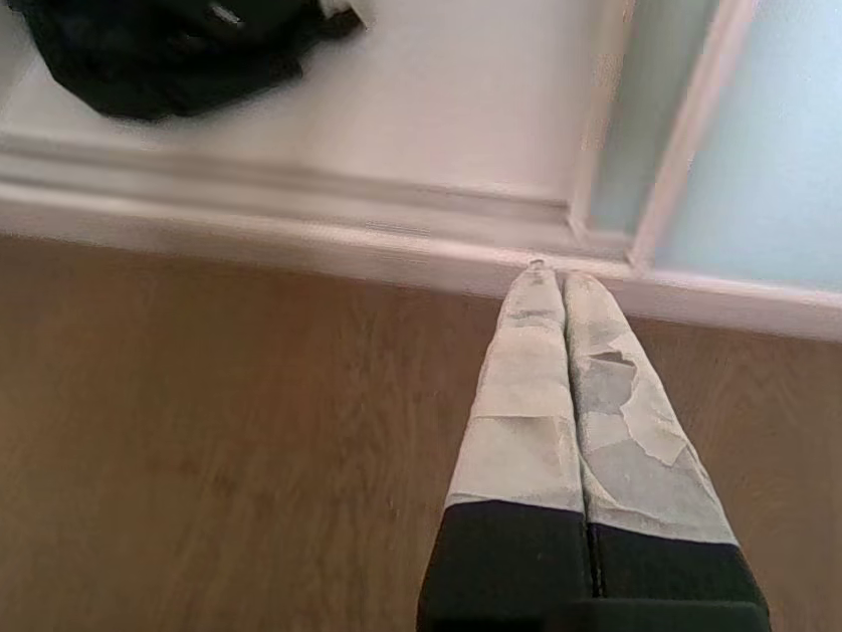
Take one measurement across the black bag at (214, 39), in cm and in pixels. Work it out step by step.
Real size ≈ 37.3 cm
Edges: (33, 39), (339, 39)
Apparent size = 339 - 33 = 306 px
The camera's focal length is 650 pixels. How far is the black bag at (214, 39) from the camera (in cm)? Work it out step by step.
Distance from the camera = focal length × real size / apparent size = 650 × 37.3 / 306 = 79.2 cm
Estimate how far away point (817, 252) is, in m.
0.663
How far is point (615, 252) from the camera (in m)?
0.760
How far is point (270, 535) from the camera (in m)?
0.683
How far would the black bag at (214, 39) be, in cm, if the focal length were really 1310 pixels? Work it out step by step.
Distance from the camera = focal length × real size / apparent size = 1310 × 37.3 / 306 = 159.7 cm
